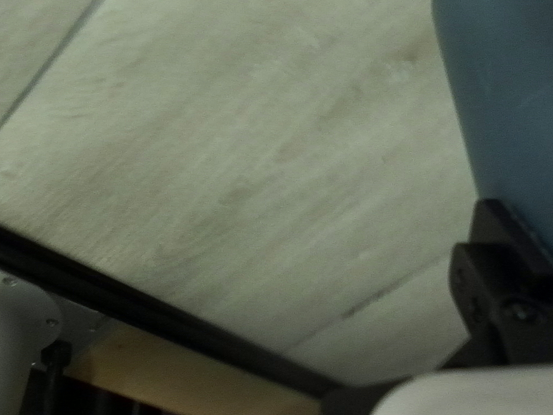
Prompt: How far from the camera would you say point (175, 2) is (centimetres)?
Response: 29.7

Prompt: Distance of point (98, 369) from the lens (centimetres)?
Response: 53.6

Prompt: Which one is deeper in the image, point (280, 138) or point (213, 371)?
Response: point (213, 371)

